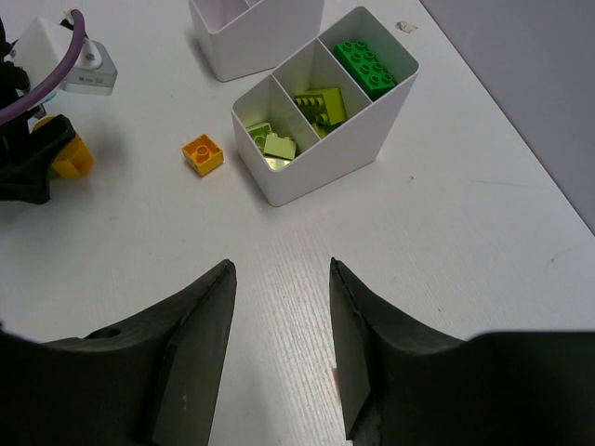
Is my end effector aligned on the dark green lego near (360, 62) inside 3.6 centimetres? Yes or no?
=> no
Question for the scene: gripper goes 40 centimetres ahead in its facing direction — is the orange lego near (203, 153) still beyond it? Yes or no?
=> no
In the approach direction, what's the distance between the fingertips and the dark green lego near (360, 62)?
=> Roughly 26.0 centimetres ahead of the tips.
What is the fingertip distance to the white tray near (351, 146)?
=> Approximately 24.1 centimetres.
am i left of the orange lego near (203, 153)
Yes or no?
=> no
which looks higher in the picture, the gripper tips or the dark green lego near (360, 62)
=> In the picture, the dark green lego near (360, 62) appears higher than the gripper tips.
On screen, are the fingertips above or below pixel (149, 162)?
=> In the shot, the fingertips are below pixel (149, 162).
